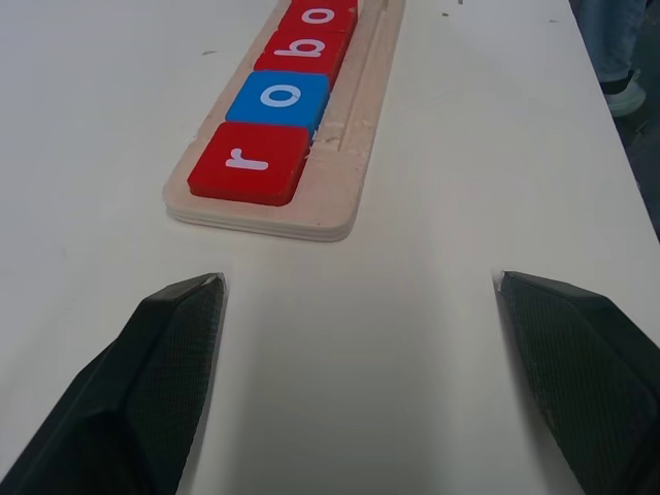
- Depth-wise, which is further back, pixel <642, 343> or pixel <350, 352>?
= pixel <350, 352>
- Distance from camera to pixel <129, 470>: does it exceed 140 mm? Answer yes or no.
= no
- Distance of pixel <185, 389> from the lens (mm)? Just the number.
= 77
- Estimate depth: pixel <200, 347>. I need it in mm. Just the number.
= 85
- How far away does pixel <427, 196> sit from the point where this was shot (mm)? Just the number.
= 125
